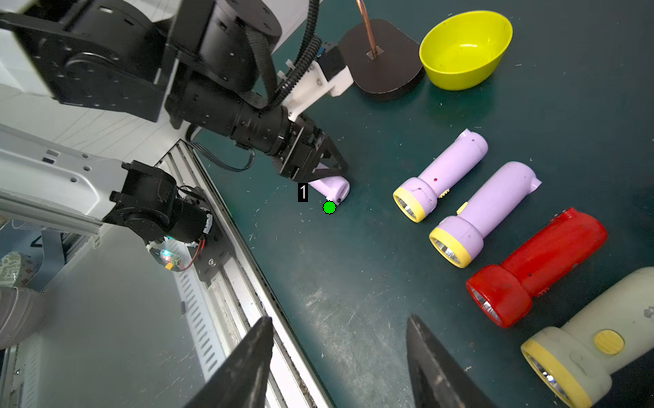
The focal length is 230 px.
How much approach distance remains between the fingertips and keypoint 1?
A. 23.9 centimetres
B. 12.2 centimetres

A

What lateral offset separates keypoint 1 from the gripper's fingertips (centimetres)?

1.0 centimetres to the left

